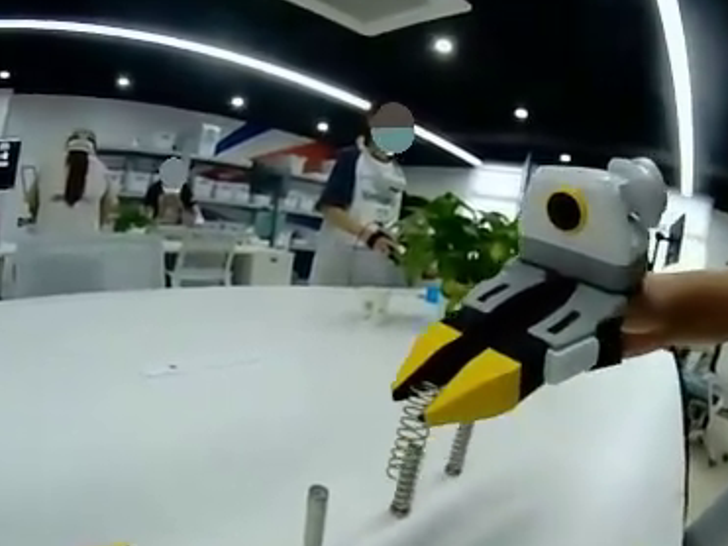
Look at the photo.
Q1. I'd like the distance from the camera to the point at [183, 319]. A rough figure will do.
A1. 78 cm

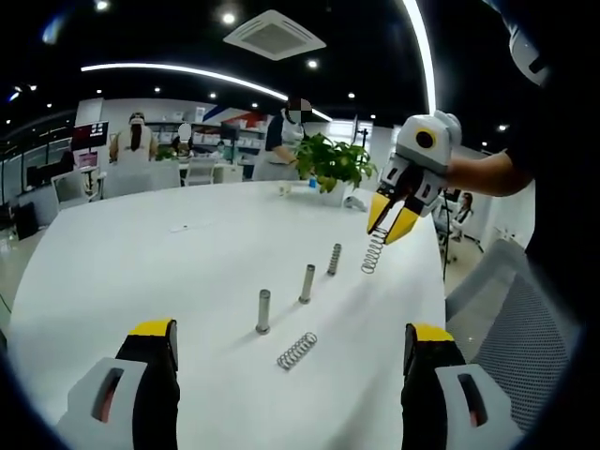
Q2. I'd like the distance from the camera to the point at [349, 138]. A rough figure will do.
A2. 483 cm

